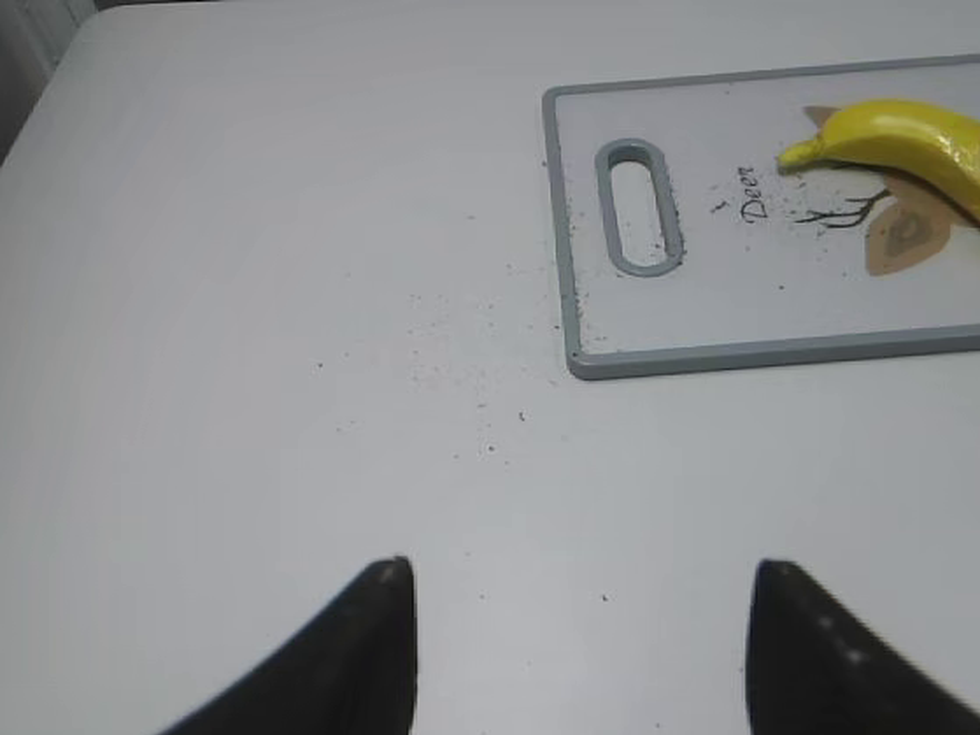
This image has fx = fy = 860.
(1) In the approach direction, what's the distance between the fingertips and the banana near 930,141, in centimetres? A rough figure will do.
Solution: 37 centimetres.
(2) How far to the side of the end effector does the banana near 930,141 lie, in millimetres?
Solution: 187 millimetres right.
